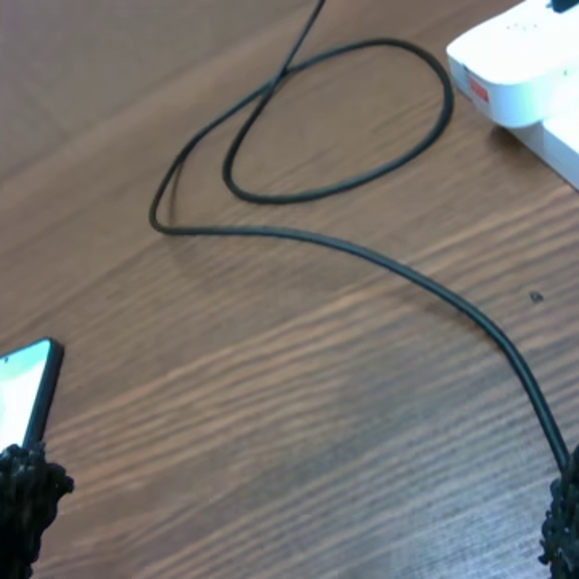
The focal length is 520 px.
Q: The phone seen at [7, 391]: nearer than 0.2 meters to the end effector's fingertips? Yes or no?
A: No.
